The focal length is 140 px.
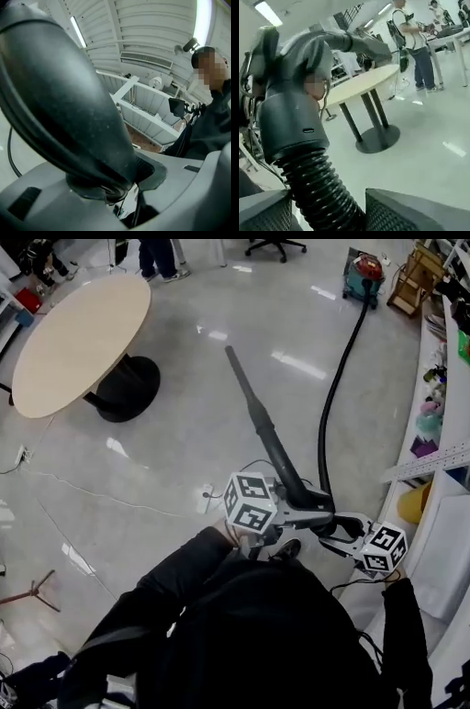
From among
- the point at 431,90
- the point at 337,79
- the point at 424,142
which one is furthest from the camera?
the point at 337,79

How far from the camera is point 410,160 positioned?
1276 millimetres

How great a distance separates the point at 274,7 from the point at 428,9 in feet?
16.468

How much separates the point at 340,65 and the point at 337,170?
3692mm

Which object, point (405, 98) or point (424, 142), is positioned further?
point (405, 98)

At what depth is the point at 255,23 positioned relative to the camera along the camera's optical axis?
2513 millimetres

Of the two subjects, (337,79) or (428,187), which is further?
(337,79)

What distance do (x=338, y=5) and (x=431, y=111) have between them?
445.4 centimetres

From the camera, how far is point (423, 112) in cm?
189.8

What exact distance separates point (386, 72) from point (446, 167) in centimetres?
99.2

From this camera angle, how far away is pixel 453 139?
1.266 meters

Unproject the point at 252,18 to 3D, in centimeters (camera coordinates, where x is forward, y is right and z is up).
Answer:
(223.6, -214.4, 223.5)

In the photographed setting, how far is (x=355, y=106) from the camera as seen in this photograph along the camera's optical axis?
3.296 m

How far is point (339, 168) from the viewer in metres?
1.556

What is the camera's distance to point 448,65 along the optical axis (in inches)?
120.03

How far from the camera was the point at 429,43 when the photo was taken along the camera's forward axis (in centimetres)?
216.9

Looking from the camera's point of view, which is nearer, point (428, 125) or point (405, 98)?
point (428, 125)

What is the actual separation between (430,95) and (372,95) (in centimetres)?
111.5

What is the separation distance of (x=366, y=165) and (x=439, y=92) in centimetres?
169.4

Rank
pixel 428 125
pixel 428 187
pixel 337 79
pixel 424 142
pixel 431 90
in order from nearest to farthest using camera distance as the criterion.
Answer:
pixel 428 187
pixel 424 142
pixel 428 125
pixel 431 90
pixel 337 79

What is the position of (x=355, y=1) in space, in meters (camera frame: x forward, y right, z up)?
(4.235, 0.178, 4.002)

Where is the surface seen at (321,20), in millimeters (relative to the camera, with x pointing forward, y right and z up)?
(4283, -1015, 3316)

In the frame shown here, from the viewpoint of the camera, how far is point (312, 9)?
3438mm
